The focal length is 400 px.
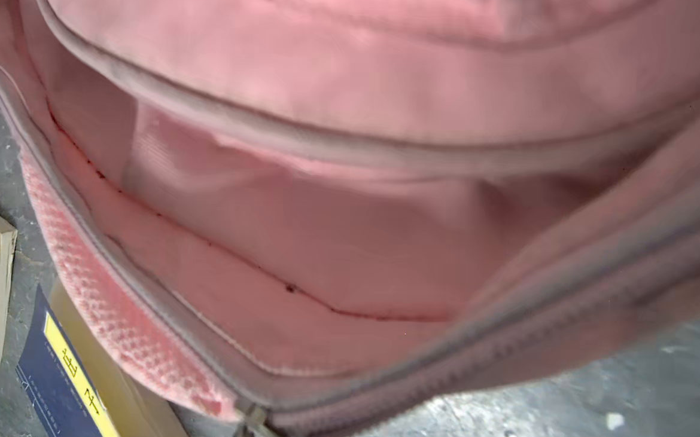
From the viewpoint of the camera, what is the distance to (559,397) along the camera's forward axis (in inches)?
6.33

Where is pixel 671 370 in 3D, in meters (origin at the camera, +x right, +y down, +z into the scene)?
(0.099, 0.045, 0.149)

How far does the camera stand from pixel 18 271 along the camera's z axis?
0.281m

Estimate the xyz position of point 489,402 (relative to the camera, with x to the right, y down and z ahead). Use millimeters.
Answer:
(52, 67, 169)

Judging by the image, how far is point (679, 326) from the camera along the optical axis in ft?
0.481

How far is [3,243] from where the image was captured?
0.269 meters

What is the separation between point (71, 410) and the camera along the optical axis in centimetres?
25.1

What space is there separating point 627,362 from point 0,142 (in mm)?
394

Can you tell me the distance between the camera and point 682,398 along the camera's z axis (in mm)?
149

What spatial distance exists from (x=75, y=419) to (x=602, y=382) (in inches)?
11.93

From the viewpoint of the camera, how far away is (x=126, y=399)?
222 mm

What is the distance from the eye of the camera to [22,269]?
27.9 cm

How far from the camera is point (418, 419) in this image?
0.592ft

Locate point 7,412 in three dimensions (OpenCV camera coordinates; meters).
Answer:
(-0.313, 0.166, 0.315)
